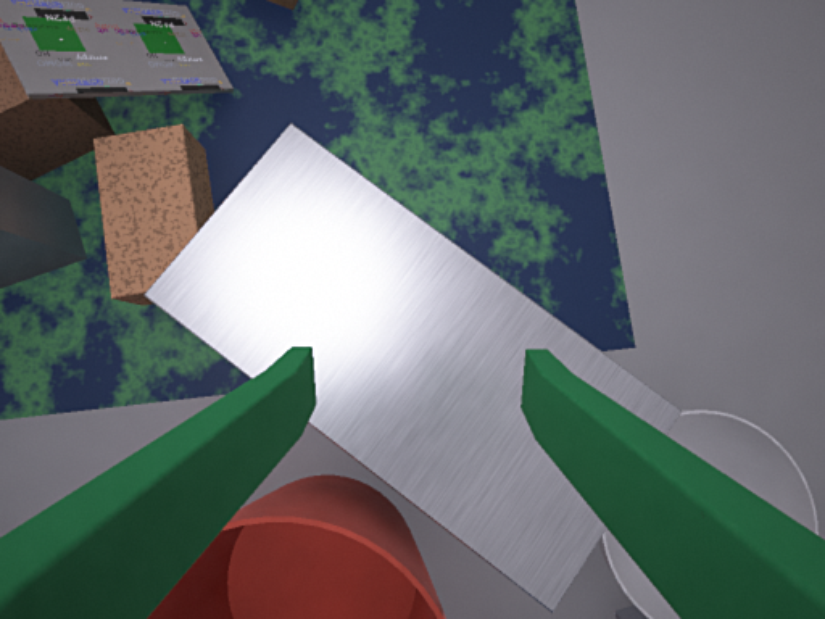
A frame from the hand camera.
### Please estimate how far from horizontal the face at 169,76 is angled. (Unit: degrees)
around 33 deg

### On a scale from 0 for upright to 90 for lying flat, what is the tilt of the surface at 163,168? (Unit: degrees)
around 90 deg

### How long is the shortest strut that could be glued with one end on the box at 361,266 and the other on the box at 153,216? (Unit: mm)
around 11 mm

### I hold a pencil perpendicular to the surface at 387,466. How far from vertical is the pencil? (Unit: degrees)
around 0 deg

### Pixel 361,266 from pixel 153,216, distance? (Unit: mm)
around 155 mm

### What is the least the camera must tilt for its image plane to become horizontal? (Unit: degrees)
around 7 deg

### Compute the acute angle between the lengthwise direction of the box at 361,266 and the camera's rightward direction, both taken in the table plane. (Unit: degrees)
around 37 deg

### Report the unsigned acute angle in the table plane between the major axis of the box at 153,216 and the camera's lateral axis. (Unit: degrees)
around 79 deg

